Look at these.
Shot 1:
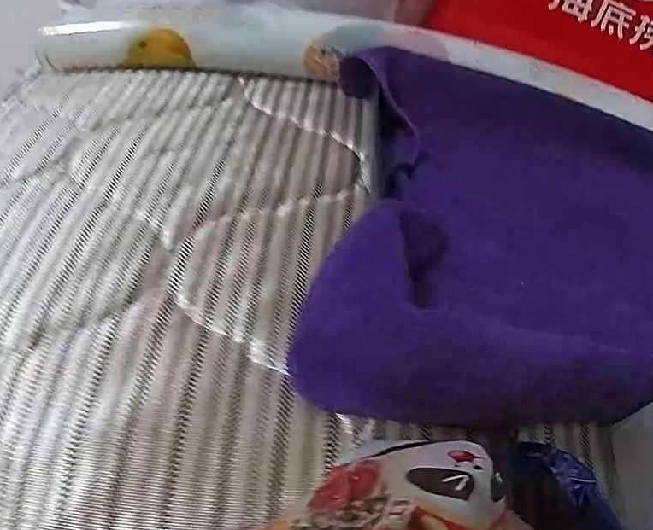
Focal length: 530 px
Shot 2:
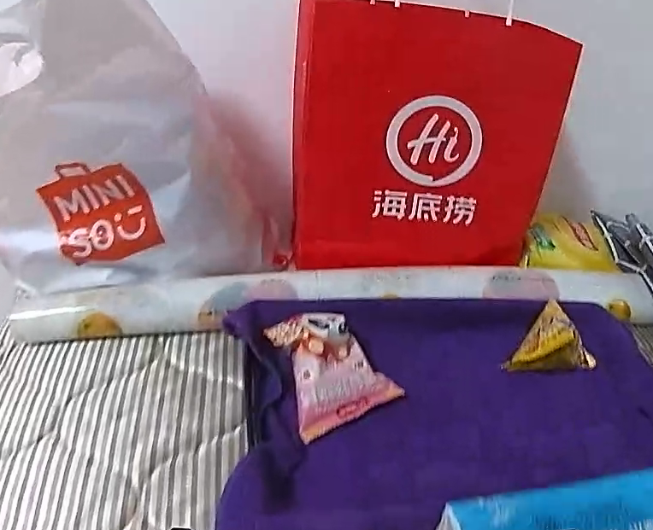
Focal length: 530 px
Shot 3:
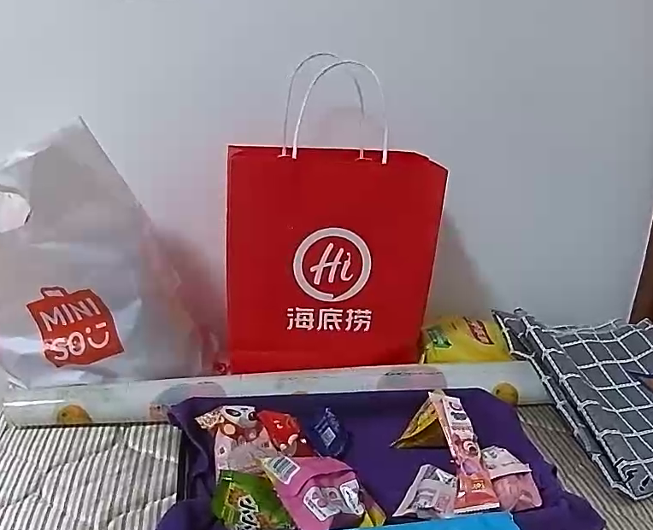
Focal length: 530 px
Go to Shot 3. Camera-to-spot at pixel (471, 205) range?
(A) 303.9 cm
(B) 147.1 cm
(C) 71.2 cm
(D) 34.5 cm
C
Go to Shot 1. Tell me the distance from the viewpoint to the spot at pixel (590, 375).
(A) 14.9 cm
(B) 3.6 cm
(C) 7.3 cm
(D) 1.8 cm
A
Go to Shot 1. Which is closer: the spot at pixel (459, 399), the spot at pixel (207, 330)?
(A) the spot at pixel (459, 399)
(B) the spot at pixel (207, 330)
A
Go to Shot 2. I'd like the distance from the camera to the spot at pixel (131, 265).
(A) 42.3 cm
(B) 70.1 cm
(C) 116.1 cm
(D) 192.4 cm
A
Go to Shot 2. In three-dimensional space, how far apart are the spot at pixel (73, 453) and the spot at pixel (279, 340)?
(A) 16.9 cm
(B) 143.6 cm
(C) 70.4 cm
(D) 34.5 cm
A
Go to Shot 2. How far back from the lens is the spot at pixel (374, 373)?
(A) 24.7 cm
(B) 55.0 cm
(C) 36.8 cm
C
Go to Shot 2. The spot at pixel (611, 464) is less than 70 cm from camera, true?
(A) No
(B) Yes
B
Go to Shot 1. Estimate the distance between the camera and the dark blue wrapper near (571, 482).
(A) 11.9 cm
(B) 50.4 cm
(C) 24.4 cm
A
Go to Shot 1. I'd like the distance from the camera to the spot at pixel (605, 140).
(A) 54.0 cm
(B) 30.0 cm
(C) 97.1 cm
B
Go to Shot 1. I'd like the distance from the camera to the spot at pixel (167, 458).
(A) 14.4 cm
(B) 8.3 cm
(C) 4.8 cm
A
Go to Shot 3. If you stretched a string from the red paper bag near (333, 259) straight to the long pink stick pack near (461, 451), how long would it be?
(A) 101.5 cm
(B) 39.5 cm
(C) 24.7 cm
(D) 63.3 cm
C
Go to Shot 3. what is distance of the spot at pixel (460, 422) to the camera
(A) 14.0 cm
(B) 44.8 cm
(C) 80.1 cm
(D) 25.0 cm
B
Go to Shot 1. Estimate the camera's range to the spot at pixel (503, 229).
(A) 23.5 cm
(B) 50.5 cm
A
